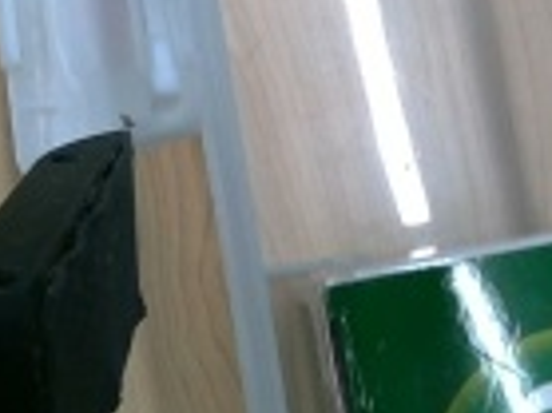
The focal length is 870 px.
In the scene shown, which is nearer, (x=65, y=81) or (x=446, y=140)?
(x=65, y=81)

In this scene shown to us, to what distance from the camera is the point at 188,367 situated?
0.227 meters

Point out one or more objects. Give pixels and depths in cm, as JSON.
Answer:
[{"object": "white latch", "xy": [65, 21], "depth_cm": 17.2}]

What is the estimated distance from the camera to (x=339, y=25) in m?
0.239

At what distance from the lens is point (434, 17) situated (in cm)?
24.1

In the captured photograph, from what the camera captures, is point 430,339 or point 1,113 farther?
point 1,113

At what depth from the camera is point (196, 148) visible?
0.232 meters

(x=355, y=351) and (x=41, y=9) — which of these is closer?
(x=355, y=351)

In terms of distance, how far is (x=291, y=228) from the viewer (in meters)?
0.232

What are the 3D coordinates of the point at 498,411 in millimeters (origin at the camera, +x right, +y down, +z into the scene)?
(38, 35, 151)

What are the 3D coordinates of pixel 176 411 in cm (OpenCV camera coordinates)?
(-2.5, 5.2, 22.6)

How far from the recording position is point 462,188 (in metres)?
0.236

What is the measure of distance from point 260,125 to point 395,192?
0.041 meters

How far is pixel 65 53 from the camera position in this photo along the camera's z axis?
171 mm

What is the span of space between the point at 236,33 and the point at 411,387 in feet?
0.396

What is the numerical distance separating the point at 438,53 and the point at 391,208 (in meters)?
0.046

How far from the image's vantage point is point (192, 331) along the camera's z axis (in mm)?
228

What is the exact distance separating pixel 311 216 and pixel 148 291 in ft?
0.155
